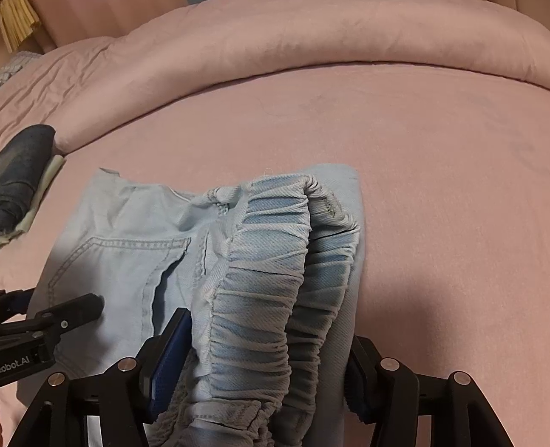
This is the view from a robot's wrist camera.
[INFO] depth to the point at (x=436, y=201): 13.1 centimeters.
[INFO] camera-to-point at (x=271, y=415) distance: 7.6 centimeters.
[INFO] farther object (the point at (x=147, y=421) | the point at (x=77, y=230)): The point at (x=77, y=230).
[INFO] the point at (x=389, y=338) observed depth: 10.0 centimeters.
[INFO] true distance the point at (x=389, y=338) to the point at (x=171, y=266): 11.4 centimeters.
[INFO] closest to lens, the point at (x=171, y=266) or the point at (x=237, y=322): The point at (x=237, y=322).
